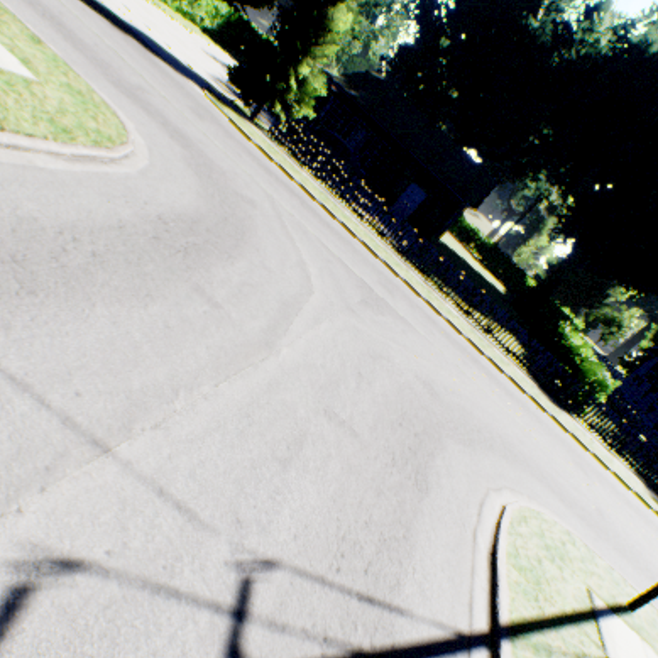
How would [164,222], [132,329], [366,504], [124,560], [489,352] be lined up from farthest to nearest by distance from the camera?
[489,352] > [164,222] > [366,504] > [132,329] > [124,560]

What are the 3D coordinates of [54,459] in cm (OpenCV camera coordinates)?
(-209, 100, 404)

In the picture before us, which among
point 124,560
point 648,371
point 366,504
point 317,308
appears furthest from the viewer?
point 648,371

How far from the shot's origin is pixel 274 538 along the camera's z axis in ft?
16.2

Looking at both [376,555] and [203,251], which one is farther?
[203,251]

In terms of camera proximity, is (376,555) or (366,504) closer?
(376,555)

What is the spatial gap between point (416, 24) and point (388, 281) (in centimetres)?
4938

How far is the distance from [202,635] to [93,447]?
5.69 feet

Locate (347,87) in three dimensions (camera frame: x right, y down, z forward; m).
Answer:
(1.11, -14.36, 34.01)

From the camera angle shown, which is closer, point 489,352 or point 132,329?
point 132,329

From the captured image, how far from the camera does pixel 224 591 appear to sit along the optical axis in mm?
4096

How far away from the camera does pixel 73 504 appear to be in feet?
12.6

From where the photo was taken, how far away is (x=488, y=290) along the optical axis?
40985 mm

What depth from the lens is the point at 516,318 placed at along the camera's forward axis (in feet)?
129

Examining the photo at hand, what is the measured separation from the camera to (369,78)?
3717 centimetres

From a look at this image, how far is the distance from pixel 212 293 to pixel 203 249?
1425mm

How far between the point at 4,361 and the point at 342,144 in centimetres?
2604

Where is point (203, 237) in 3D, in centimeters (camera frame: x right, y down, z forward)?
(-220, -157, 971)

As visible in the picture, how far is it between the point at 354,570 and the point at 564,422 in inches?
652

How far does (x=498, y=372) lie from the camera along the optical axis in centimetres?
1887

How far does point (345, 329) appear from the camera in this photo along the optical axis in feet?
36.5

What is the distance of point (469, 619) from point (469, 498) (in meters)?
2.80

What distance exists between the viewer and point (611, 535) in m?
12.8
